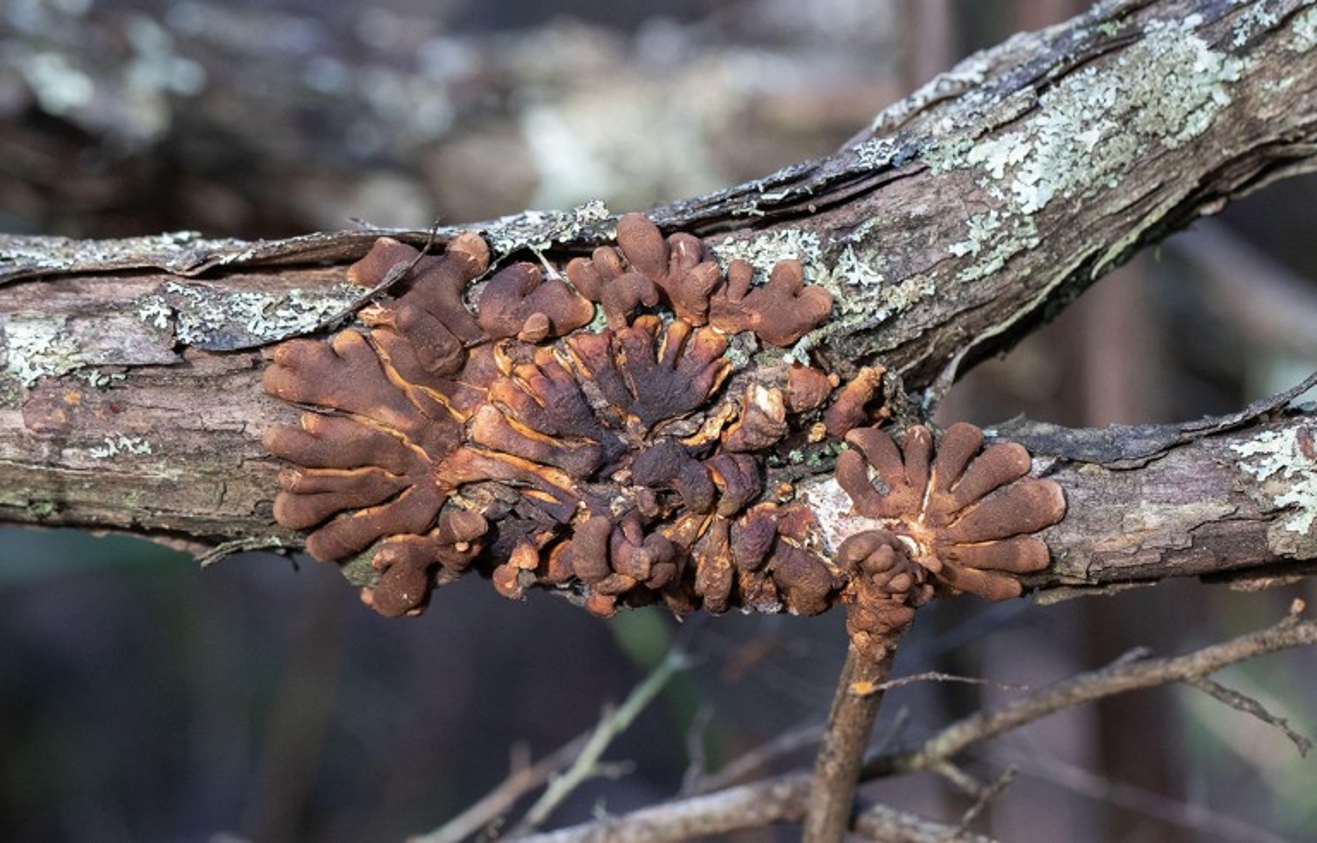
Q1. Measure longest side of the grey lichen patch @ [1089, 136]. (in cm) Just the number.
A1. 4.8

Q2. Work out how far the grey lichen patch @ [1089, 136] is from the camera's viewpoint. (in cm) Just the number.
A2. 22.7

